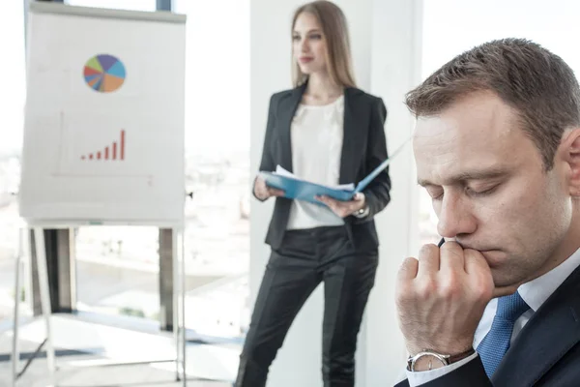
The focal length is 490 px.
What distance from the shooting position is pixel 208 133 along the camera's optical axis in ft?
9.48

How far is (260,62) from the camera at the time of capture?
2.31 meters

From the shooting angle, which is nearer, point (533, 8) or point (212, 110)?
point (533, 8)

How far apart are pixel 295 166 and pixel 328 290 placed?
0.60 meters

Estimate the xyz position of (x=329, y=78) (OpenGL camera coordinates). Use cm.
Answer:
(18, 53, -227)

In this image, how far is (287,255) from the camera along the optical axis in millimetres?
2287

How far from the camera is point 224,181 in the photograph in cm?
287

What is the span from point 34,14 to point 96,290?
1.89 metres

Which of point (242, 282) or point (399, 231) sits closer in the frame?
point (399, 231)

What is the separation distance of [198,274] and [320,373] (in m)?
1.11

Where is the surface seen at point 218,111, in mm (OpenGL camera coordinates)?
(-418, 480, -2871)

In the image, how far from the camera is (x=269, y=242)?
2330 mm

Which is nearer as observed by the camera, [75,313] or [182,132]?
[182,132]

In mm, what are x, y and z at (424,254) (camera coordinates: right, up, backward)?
(233, -106, -844)

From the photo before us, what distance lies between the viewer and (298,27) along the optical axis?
2.27 m

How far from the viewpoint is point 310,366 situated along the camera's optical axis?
2.44m

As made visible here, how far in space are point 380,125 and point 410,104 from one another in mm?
1352

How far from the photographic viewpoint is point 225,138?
9.29 ft

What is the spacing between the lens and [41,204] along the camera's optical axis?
2.18 m

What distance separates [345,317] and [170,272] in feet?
4.52

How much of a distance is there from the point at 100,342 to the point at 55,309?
429mm
